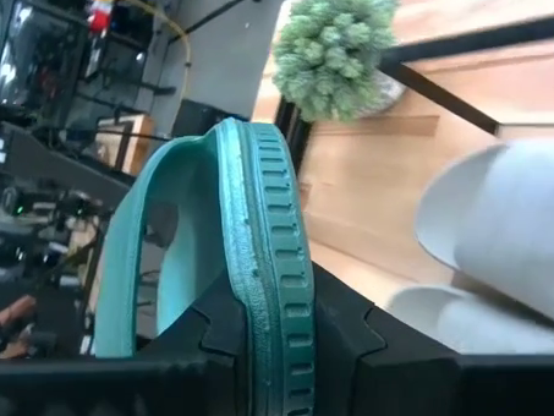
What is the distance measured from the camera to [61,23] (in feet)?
11.675

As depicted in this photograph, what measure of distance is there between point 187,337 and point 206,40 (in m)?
3.770

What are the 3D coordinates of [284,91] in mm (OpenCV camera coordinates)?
(7, -128, 436)

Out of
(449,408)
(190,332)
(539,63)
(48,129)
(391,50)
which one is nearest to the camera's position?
(449,408)

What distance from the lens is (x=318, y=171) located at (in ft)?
1.799

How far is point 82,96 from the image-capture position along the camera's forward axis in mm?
3822

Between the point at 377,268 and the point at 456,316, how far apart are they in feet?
0.609

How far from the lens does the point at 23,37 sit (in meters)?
3.465

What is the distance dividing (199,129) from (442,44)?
1.816m

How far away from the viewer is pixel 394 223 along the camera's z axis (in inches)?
16.96

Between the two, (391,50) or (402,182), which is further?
(402,182)

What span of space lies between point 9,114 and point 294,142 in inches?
14.66

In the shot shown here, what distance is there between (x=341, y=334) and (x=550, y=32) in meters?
0.162

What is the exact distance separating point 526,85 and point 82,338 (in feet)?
5.543

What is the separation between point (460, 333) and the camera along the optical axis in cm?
24.3

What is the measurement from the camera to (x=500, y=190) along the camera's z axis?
0.245 meters

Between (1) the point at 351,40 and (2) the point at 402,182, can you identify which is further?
(2) the point at 402,182

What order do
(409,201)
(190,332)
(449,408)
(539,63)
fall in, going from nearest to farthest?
(449,408) < (190,332) < (539,63) < (409,201)

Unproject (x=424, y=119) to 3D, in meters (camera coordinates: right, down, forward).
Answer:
(0.152, -0.092, 0.426)

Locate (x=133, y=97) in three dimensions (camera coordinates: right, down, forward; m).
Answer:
(-1.512, -1.168, 4.047)

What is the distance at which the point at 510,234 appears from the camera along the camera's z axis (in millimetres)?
231

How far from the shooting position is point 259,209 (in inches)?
3.74

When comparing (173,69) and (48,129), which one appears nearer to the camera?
(48,129)
